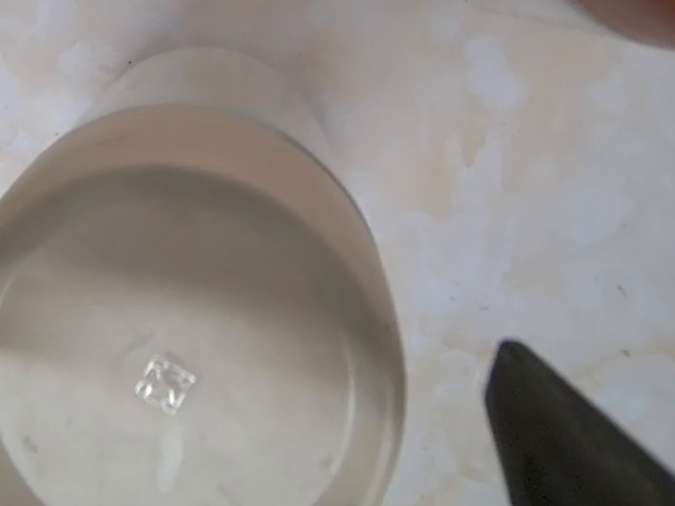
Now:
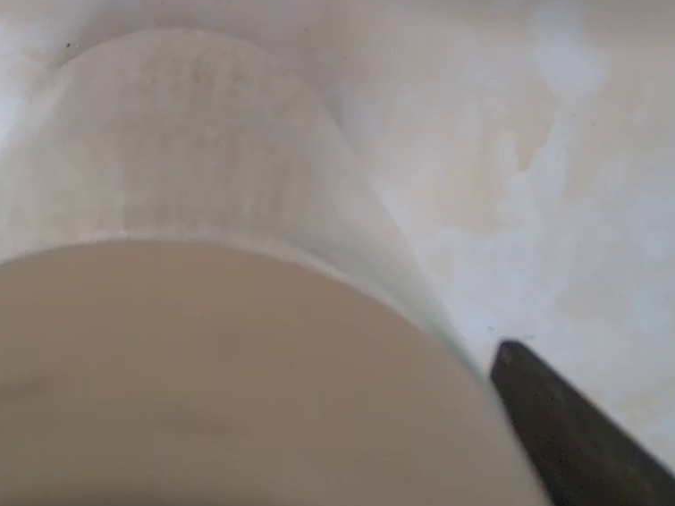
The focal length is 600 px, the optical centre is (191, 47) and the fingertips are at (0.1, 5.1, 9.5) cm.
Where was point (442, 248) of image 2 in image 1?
[408, 227]
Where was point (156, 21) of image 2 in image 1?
[189, 44]
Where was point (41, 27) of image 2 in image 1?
[111, 49]
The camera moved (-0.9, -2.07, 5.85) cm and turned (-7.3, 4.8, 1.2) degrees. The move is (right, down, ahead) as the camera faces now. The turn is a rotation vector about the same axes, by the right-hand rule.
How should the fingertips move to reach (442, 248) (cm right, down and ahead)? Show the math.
In image 1: (408, 227)
Lens distortion: small
Without the rotation = (408, 227) rotated by (7.3, -4.8, -1.2) degrees = (350, 139)
Parallax in y = 139 - 248 = -109 px
Pixels from centre = 139 - 47 = 92 px
Depth = (focal length · move down - pixels from centre · move ahead) / parallax = (600 · (-2.07) - 92 · 5.85) / (-109) = (-1242 - 538.2) / (-109) = -1780.2 / (-109) = 16.3 cm
Right of the camera ≈ 6.8 cm
Down from the camera ≈ 5.1 cm
Offset = (right, down, depth) - fingertips = (6.8, 5.1, 16.3) - (0.1, 5.1, 9.5) = (6.7, 0.0, 6.8) cm
Between the fingers? no
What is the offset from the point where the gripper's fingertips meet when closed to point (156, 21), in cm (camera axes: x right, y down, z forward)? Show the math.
In image 1: (189, 44)
Lens distortion: small
Without the rotation = (189, 44) rotated by (7.3, -4.8, -1.2) degrees = (137, -33)
Parallax in y = -33 - 21 = -54 px
Pixels from centre = -33 - 47 = -80 px
Depth = (focal length · move down - pixels from centre · move ahead) / parallax = (600 · (-2.07) - (-80) · 5.85) / (-54) = (-1242 - (-468)) / (-54) = -774 / (-54) = 14.3 cm
Right of the camera = (x - centre x) · depth / focal length = (156 - 191) · 14.3 / 600 = -0.8 cm
Down from the camera = (y - centre y) · depth / focal length = (21 - 47) · 14.3 / 600 = -0.6 cm
Offset = (right, down, depth) - fingertips = (-0.8, -0.6, 14.3) - (0.1, 5.1, 9.5) = (-0.9, -5.7, 4.8) cm
Between the fingers? no
